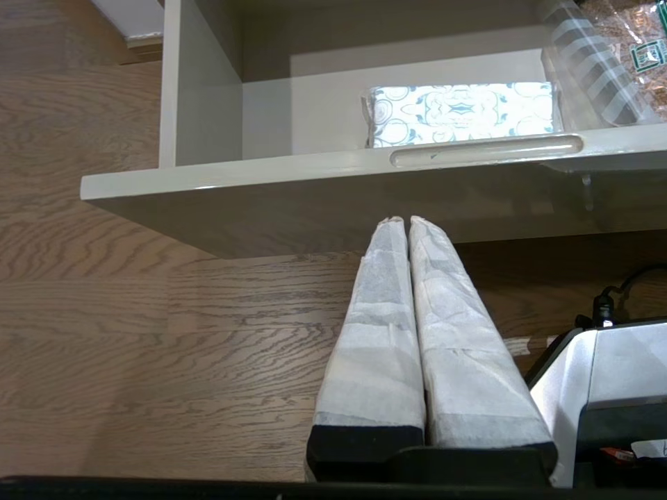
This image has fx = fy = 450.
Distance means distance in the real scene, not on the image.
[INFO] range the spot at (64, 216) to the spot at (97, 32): 16.6 in
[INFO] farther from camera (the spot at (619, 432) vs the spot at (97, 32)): the spot at (97, 32)
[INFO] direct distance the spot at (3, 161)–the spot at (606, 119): 49.7 in
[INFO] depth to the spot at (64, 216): 41.6 in
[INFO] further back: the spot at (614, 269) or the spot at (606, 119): the spot at (614, 269)
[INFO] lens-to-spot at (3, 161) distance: 44.5 in
